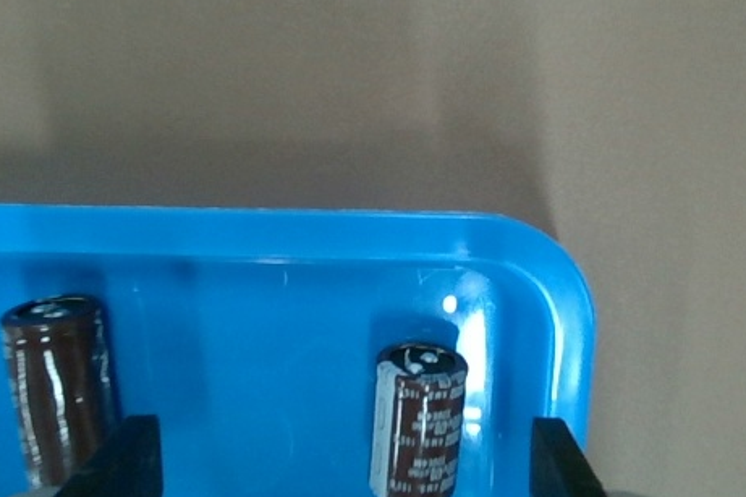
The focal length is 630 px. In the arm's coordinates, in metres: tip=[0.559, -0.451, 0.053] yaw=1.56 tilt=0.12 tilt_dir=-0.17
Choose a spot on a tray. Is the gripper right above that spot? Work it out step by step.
Tray: at (267, 254)
Going straight down, the gripper lands at: (358, 360)
Error right in the image ≈ -0.023 m
Error up in the image ≈ 0.047 m
Image right, in the arm's axes = (cos(yaw), sin(yaw)) = (cos(1.56), sin(1.56)) = (0.011, 1.000)
Image up, in the arm's axes = (-sin(yaw), cos(yaw)) = (-1.000, 0.011)
Move = error right × image right + error up × image up = -0.023 × (0.011, 1.000) + 0.047 × (-1.000, 0.011) = (-0.047, -0.022) m
Target = tip + move = (0.559, -0.451) + (-0.047, -0.022) = (0.512, -0.473) m
Length of the move = √((-0.047)² + (-0.022)²) = 0.052 m
Lined up (within 0.02 m)? 0.052 ≥ 0.02, so no
